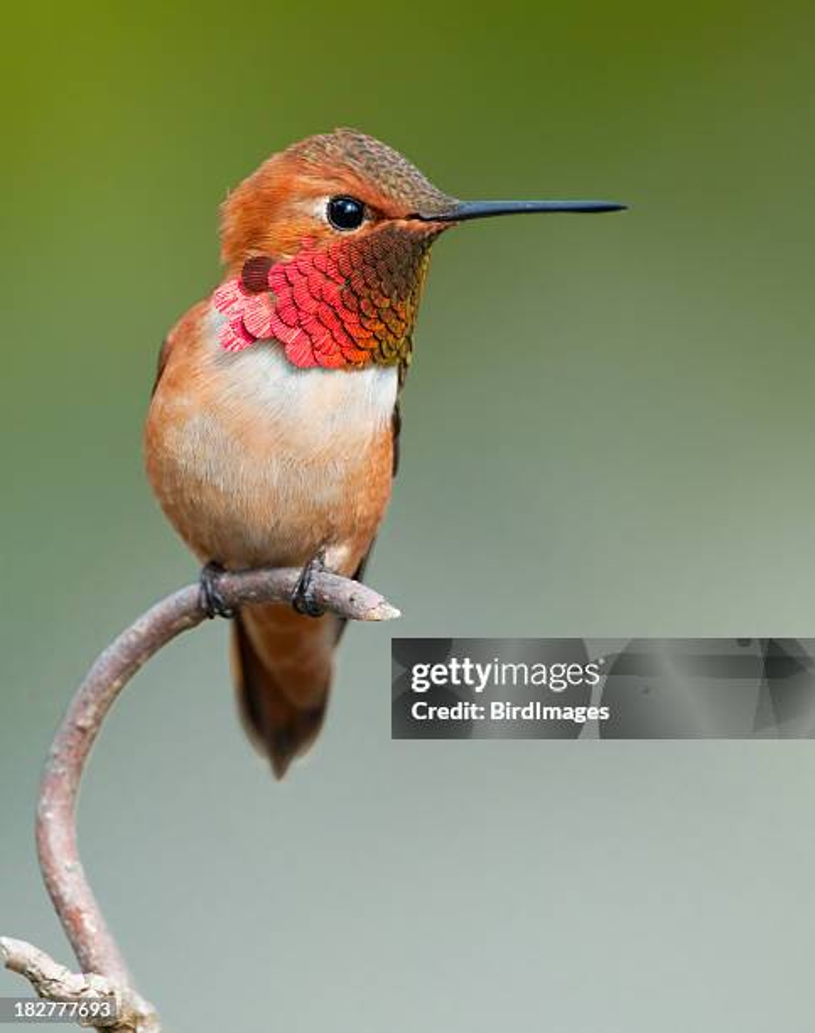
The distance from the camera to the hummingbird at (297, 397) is 248 millimetres.
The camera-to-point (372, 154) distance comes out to 236 millimetres.
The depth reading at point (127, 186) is 357 millimetres.
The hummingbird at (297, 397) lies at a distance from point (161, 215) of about 112 millimetres.
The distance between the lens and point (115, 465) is 334 millimetres.
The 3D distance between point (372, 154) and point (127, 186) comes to 127 millimetres.
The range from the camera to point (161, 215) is 353 millimetres.
